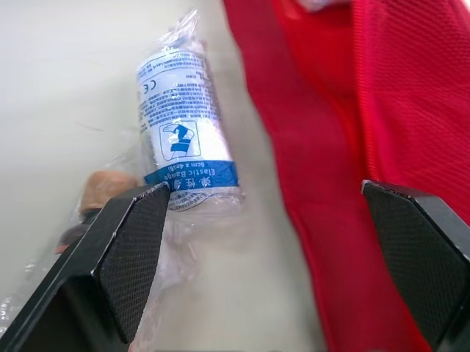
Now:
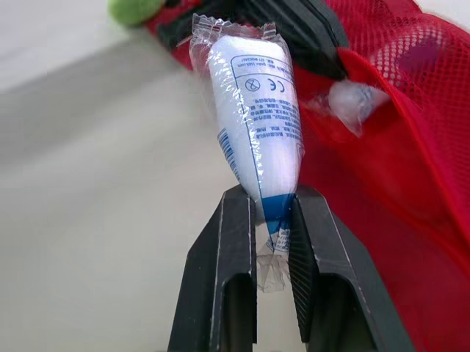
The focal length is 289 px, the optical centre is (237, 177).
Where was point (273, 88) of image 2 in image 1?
moved
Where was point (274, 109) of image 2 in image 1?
moved
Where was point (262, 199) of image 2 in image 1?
moved
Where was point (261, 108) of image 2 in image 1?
moved
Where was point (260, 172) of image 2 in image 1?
moved
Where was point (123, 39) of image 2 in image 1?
out of view
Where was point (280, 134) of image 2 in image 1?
moved
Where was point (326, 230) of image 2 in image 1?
on the gripper
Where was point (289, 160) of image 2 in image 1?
moved
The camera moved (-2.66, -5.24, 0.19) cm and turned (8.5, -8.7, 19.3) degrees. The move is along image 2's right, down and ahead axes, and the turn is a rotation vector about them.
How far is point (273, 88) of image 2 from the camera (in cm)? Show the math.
In image 1: it moved, so can't triangulate
Depth by eye ≈ 9.6 cm
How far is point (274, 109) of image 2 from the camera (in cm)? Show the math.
In image 1: it moved, so can't triangulate
Depth by eye ≈ 9.2 cm
